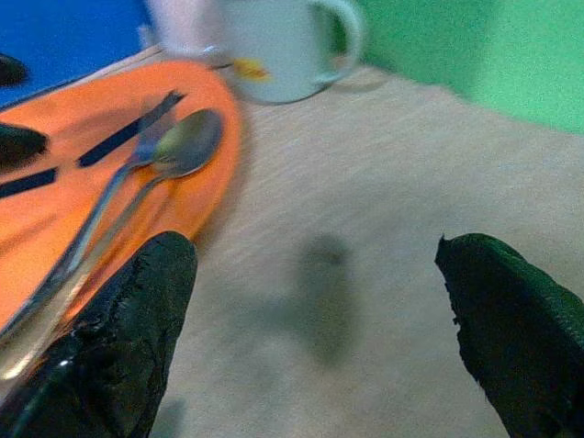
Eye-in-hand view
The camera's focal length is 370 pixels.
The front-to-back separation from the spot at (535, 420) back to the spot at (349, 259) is 117 mm.
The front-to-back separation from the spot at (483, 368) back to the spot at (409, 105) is 173 mm.
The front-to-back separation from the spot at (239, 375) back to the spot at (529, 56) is 53 mm.
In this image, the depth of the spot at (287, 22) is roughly 227 mm.
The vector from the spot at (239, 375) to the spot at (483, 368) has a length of 101 mm.
